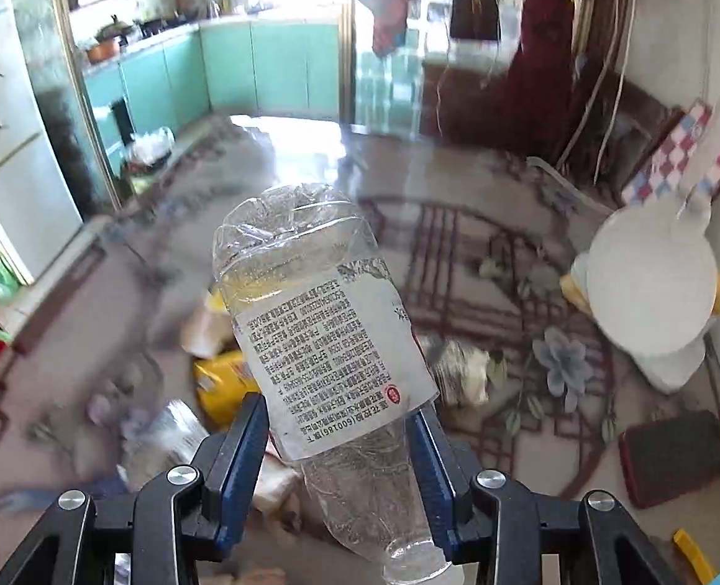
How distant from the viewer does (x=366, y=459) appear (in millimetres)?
122

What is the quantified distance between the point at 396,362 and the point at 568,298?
36.1 cm

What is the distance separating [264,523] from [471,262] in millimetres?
339

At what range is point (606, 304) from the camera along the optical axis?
34.7 centimetres

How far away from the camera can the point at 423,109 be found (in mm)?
1084

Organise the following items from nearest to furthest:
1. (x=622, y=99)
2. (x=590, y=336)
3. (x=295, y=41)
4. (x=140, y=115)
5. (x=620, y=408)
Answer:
(x=620, y=408) → (x=590, y=336) → (x=622, y=99) → (x=140, y=115) → (x=295, y=41)

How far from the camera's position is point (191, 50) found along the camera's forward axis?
2120 millimetres

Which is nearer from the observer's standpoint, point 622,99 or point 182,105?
point 622,99

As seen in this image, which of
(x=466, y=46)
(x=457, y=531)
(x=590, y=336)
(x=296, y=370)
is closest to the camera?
(x=457, y=531)

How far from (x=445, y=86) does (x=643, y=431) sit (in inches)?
40.31

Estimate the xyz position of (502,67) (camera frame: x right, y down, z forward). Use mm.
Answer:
(415, -639, 903)

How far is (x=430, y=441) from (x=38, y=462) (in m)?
0.36

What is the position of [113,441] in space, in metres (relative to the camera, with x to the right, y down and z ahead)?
(-0.207, 0.126, 0.258)

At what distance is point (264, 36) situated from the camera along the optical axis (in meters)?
2.14

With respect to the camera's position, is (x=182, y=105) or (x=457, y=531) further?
(x=182, y=105)

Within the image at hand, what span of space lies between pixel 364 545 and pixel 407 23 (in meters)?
1.12

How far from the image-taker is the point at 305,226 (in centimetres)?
12.8

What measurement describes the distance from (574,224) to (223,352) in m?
0.50

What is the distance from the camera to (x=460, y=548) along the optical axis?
6.3cm

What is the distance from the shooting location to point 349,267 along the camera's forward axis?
122 mm

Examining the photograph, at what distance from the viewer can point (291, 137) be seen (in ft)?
2.07

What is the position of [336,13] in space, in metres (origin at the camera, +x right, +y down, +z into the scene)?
(-0.119, -1.847, 2.048)

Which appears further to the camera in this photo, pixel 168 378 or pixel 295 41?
pixel 295 41
